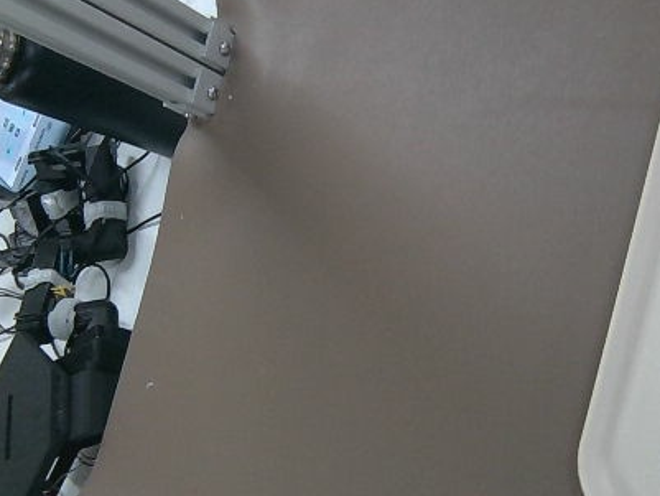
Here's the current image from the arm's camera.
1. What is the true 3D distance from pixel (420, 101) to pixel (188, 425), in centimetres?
26.5 cm
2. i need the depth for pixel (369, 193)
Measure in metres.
0.468 m
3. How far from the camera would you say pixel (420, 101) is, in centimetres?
45.9 cm
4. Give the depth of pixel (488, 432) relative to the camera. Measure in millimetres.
388 mm
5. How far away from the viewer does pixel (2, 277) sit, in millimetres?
889 mm
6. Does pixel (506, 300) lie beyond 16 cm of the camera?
yes
